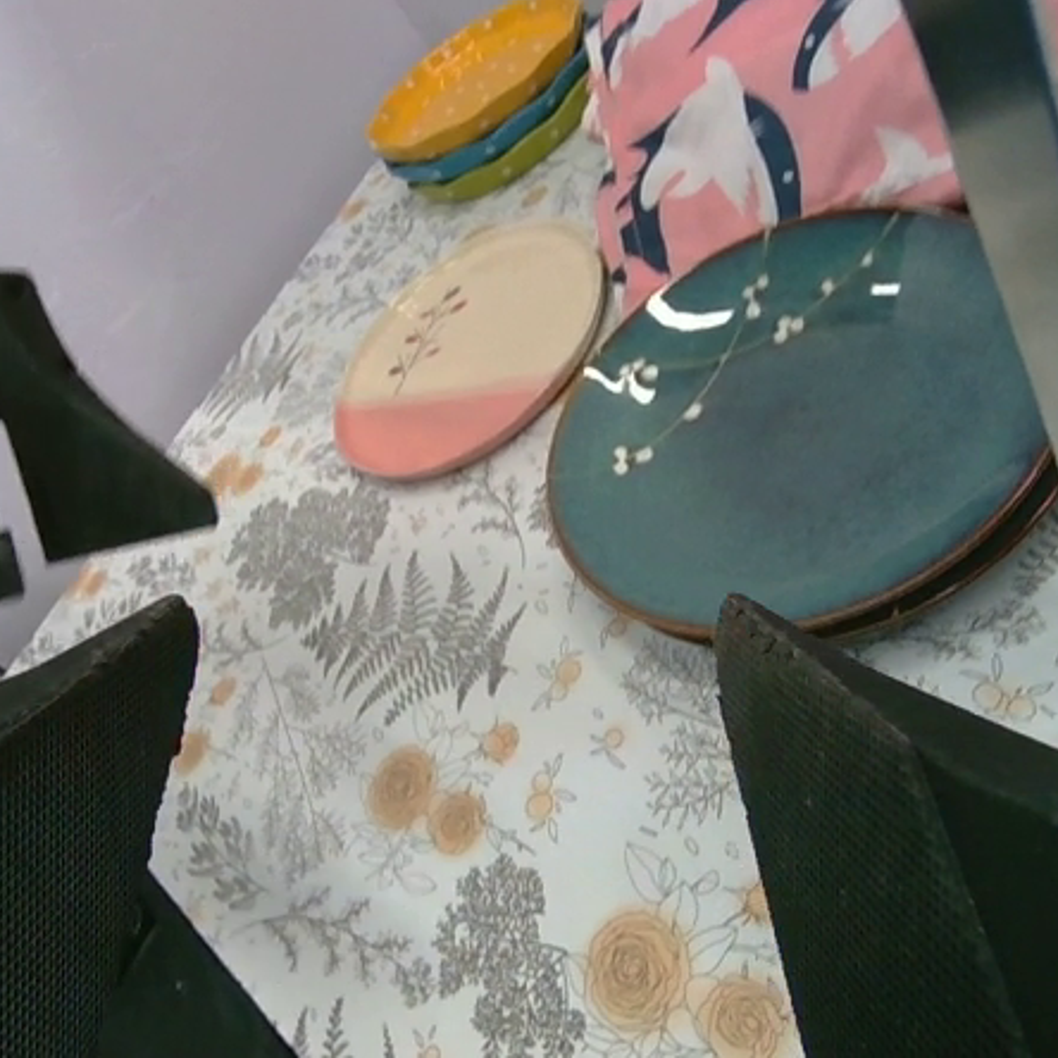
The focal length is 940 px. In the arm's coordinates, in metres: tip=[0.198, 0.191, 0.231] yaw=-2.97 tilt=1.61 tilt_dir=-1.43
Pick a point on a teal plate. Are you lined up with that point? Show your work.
Teal plate: at (811, 480)
Where the gripper would land, going straight down: (897, 966)
Gap right in the picture ≈ 0.024 m, ignoring height (the point only appears left of the landing spot because of the viewpoint)
Gap up in the picture ≈ 0.182 m
Picture right, in the arm's axes = (cos(yaw), sin(yaw)) = (cos(-2.97), sin(-2.97)) = (-0.985, -0.171)
Picture up, in the arm's axes = (-sin(yaw), cos(yaw)) = (0.171, -0.985)
Move = gap right * picture right + gap up * picture up = 0.024 * (-0.985, -0.171) + 0.182 * (0.171, -0.985) = (0.007, -0.183) m
Goal = tip + move = (0.198, 0.191) + (0.007, -0.183) = (0.205, 0.008) m
Distance to move = sqrt(0.007^2 + (-0.183)^2) = 0.183 m
Lined up (within 0.02 m)? 0.183 >= 0.02, so no
